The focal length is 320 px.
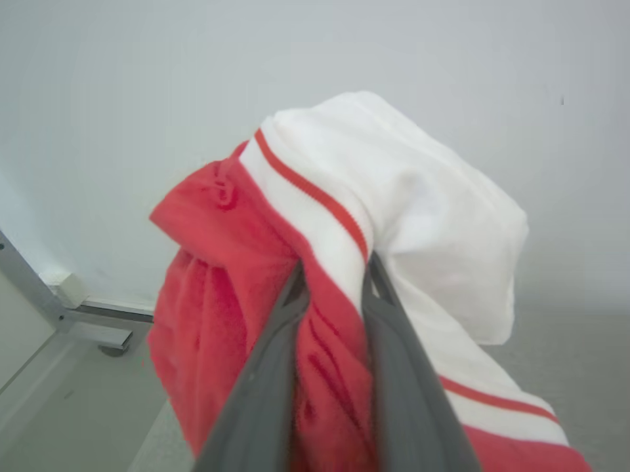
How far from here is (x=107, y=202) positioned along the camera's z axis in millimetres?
605

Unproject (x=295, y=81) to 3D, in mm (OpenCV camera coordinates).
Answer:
(-25, -204, 427)

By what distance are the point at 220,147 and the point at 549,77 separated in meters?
0.450

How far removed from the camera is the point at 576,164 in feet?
1.342

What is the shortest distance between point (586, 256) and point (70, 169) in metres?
0.892

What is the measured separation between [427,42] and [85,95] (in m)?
0.495

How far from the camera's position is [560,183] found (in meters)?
0.426

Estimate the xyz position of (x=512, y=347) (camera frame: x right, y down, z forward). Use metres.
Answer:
(0.247, 0.139, 0.373)

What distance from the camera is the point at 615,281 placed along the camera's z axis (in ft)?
1.610

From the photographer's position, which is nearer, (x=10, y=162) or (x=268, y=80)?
(x=268, y=80)

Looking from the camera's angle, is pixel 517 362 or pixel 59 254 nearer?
pixel 517 362

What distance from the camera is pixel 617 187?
41.1 cm

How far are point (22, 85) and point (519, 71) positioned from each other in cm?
71.8

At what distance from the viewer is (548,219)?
0.457 metres

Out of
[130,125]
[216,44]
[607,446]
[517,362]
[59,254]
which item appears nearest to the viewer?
[607,446]

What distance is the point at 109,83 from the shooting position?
0.476 m

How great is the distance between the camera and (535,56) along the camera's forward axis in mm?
356

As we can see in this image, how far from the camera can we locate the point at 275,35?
0.401 metres

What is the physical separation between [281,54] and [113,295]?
0.683m

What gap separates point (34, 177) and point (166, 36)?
0.407 m

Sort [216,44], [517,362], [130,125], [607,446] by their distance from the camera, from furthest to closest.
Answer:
[130,125], [216,44], [517,362], [607,446]

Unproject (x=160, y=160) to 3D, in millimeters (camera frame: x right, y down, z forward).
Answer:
(-250, -123, 531)

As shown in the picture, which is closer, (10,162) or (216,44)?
(216,44)
